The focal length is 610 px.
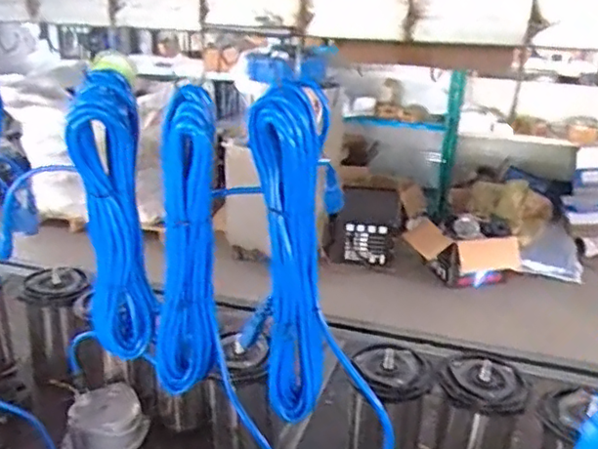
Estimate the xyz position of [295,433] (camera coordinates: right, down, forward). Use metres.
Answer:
(-0.006, 0.378, 1.105)

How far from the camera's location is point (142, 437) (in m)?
1.073

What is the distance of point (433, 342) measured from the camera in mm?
1506

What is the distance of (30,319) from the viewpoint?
1272mm

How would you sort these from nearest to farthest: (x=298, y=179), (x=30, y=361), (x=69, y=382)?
(x=298, y=179)
(x=69, y=382)
(x=30, y=361)

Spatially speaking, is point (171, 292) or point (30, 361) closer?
point (171, 292)

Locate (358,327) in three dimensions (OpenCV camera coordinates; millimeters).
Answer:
(142, 248, 1475)

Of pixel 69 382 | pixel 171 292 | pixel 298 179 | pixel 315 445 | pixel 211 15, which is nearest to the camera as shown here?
pixel 298 179

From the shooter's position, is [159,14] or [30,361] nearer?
[159,14]

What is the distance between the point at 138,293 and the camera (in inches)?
33.97

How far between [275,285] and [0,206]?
42.2cm

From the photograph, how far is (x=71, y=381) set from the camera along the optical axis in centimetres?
119.3

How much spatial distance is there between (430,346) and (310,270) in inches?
34.86

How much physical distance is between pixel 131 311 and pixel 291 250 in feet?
0.969

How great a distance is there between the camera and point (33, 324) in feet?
4.210

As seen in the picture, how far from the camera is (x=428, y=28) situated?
0.584 meters

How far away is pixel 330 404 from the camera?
1.228 meters

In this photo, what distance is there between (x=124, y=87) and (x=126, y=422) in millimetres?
623

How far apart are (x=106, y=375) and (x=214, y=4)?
2.546 feet

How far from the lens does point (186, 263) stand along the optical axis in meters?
0.714

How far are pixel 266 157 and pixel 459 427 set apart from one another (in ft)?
2.041

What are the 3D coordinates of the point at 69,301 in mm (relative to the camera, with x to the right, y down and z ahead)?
(-459, 154, 1230)

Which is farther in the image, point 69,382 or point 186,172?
point 69,382
